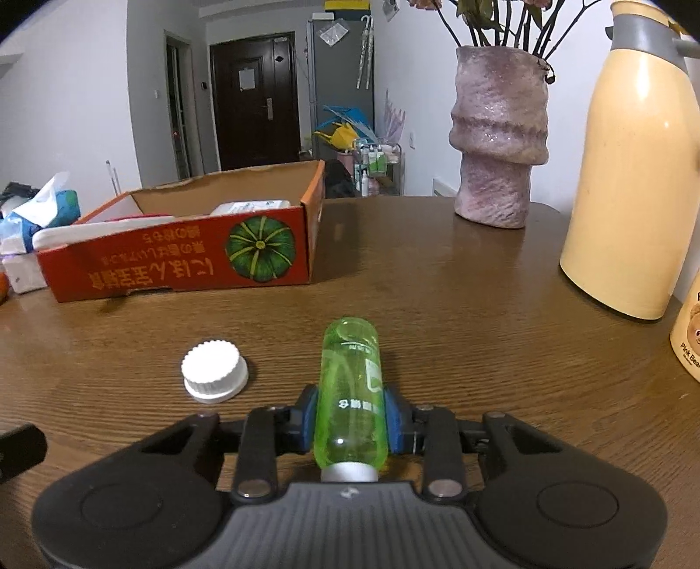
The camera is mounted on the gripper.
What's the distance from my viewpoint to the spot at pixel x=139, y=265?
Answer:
Approximately 25.5 centimeters
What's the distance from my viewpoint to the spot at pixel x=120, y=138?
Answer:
Approximately 183.5 centimeters
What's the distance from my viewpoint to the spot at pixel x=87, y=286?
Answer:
Approximately 26.5 centimeters
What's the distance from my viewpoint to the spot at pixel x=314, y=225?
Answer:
Approximately 29.1 centimeters
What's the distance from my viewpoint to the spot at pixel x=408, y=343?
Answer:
Approximately 21.4 centimeters
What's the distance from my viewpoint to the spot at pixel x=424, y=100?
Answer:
Approximately 128.0 centimeters
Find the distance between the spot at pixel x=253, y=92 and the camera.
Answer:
Approximately 351.8 centimeters
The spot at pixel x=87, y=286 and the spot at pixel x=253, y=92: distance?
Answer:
Approximately 454.4 centimeters
